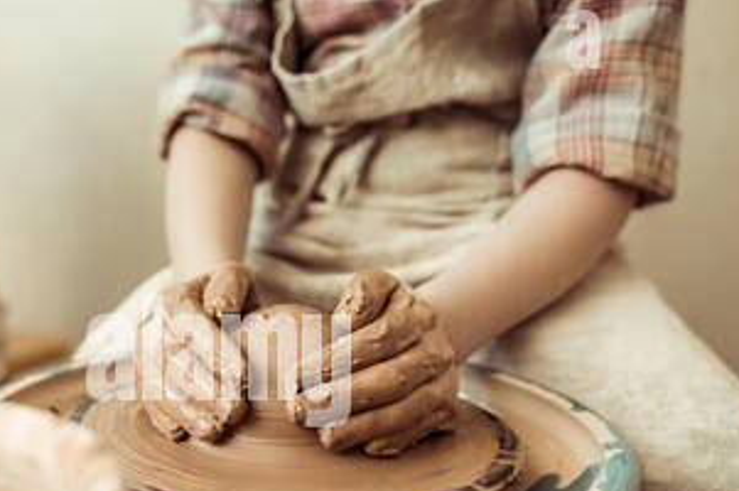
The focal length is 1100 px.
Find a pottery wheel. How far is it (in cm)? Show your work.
Location: (305, 475)
Opposite edges: (74, 416), (506, 484)
Size in the image = √((506 − 74)² + (484 − 416)²) = 437 px
Physical size ≈ 27.0 cm
Distance from the camera = focal length × physical size ÷ size in the image = 1100 × 27.0 ÷ 437 = 68.0 cm
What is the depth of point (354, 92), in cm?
95.7
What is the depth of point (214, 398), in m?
0.699
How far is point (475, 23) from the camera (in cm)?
93.7
